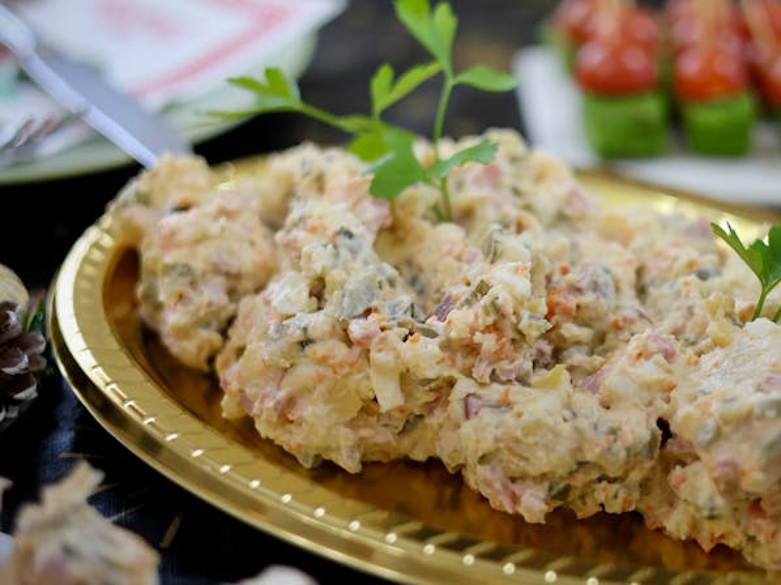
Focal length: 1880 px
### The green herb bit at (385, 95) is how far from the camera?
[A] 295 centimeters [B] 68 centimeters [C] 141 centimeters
B

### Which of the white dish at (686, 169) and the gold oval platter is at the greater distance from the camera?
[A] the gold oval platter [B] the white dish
B

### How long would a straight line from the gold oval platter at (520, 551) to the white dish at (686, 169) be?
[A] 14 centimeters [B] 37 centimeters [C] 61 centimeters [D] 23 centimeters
B

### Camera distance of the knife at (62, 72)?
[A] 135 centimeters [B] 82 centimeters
B

